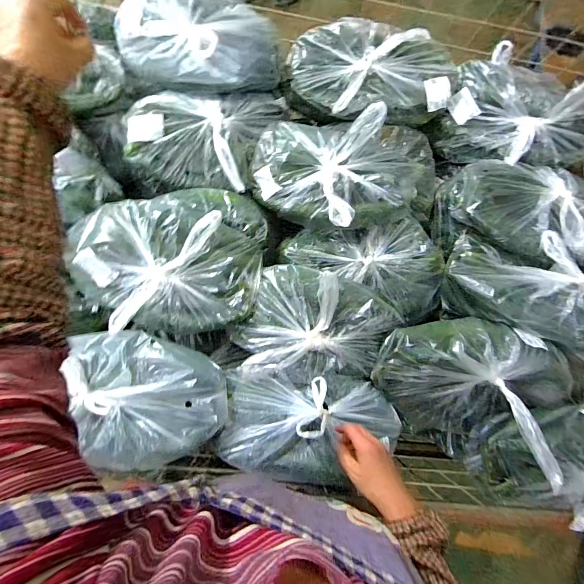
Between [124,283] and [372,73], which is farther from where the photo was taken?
[372,73]

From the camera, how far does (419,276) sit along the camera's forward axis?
665 mm

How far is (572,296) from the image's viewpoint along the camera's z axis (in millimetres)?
590

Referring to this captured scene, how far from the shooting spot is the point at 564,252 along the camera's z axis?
58.8cm

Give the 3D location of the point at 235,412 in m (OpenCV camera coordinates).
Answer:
(-0.097, 0.208, 0.561)

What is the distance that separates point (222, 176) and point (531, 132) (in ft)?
2.196

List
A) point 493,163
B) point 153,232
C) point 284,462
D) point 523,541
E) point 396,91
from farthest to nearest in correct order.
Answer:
point 523,541 → point 396,91 → point 493,163 → point 153,232 → point 284,462

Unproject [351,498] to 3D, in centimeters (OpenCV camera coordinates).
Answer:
(9.8, 34.1, 53.7)

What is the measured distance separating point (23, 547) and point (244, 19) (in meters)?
0.843

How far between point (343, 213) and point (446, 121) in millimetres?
420

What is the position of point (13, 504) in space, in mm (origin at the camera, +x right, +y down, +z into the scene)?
(-137, 105, 160)

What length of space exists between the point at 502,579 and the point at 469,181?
151.0 cm

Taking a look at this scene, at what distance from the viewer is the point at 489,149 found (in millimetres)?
751

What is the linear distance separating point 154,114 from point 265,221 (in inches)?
12.11

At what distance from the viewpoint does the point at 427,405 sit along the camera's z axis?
602mm

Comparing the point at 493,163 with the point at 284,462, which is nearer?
the point at 284,462

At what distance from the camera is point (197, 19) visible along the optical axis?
0.661 metres

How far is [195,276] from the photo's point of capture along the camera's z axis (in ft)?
1.938

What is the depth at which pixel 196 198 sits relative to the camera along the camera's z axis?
0.679m

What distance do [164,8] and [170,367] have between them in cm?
71.1

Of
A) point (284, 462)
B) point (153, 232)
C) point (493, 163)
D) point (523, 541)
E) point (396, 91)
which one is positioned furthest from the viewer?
point (523, 541)

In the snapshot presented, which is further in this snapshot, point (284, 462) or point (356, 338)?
point (356, 338)

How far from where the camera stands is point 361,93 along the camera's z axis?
2.480 feet
